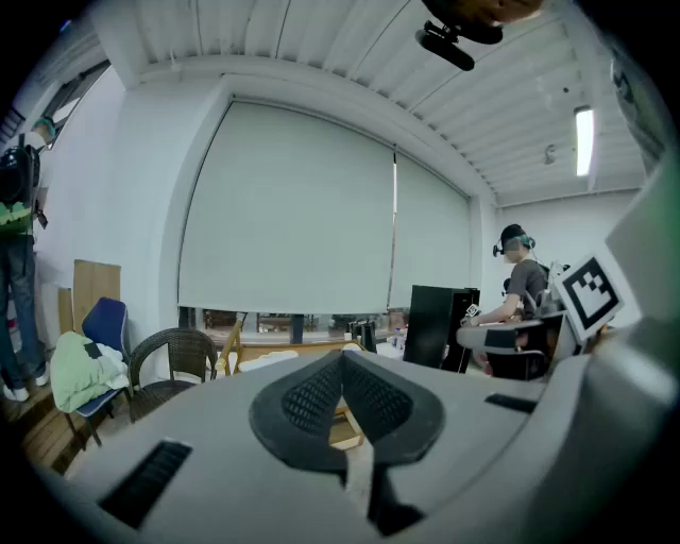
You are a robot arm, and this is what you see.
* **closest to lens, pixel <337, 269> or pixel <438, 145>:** pixel <337, 269>
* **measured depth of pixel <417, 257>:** 5.5 feet
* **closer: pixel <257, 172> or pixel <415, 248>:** pixel <257, 172>
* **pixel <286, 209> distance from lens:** 3.7 feet
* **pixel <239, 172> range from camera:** 3.2 feet
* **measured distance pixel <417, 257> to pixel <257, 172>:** 5.6 feet
